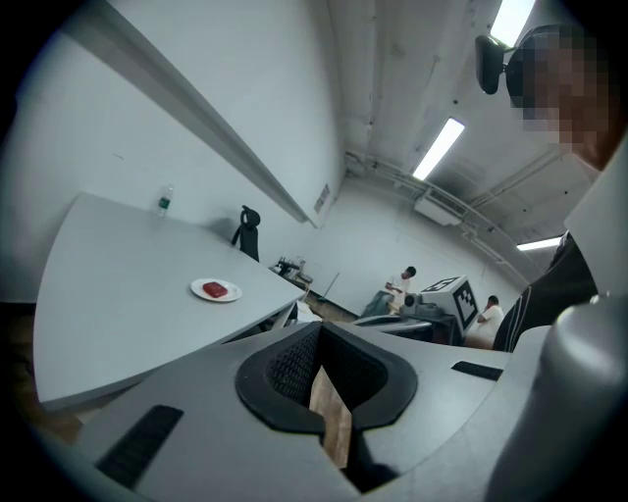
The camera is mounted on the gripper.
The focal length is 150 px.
Q: How far is it from the plate seen at column 198, row 290 over to the point at column 292, row 276? No need to be exact.
A: 255 cm
Q: Please give distance of the point at column 323, row 117 from the point at column 300, row 265. No need to be exact.
A: 247 cm
Q: Assess if the plate seen at column 198, row 290 is at a larger distance from the camera than the point at column 323, row 117. True or false?
A: False
Q: Give me the range from the camera to the point at column 438, row 146. No need to be exact.
A: 125 cm
Q: Depth of the point at column 300, row 265 from the viewer? No need to be exact.
A: 292 cm
Q: Which has the lower depth value, the point at column 198, row 316 or the point at column 292, row 276?
A: The point at column 198, row 316
Q: Can you tell how far the point at column 254, row 292 is from the camera? No need to be exact.
A: 57 cm
Q: Tell me the distance from the viewpoint to the point at column 232, row 209. No need to be exact.
A: 129 cm
